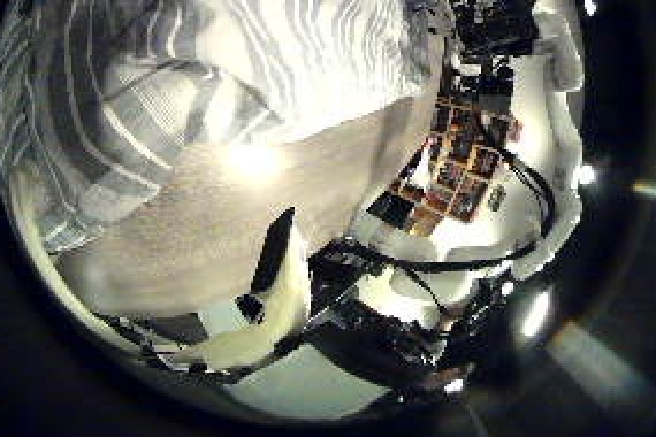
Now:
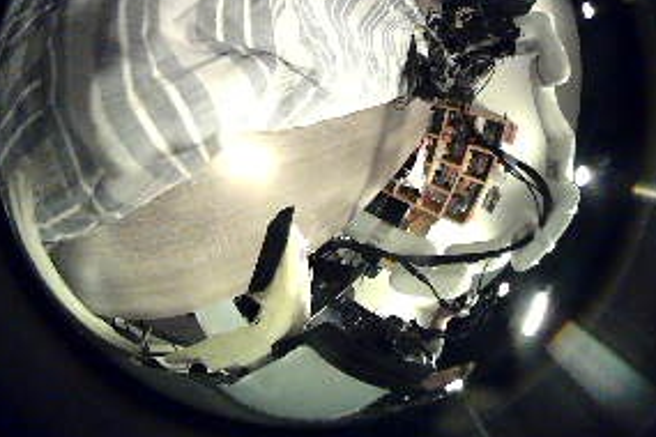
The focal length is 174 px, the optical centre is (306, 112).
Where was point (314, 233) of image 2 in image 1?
[314, 235]
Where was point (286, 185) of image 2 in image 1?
[287, 187]
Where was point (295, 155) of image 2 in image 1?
[296, 158]
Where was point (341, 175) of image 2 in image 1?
[342, 178]
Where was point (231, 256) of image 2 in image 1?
[232, 258]
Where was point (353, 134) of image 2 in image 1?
[354, 137]
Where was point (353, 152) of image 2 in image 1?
[354, 155]
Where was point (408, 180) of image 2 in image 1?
[413, 179]
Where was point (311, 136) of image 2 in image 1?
[312, 140]
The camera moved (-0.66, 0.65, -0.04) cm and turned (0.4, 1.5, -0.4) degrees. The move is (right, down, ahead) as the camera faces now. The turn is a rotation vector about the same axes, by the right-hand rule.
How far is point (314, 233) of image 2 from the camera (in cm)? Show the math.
In image 1: (314, 235)
Lens distortion: too large to triangulate
Depth ≈ 26.1 cm
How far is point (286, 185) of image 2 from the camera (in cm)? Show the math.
In image 1: (287, 187)
Lens distortion: small
With the camera's turn undone = (287, 187) rotated by (-0.4, -1.5, 0.4) degrees = (282, 189)
Disparity in x = 282 − 286 = -4 px, too small to triangulate
Depth ≈ 18.8 cm
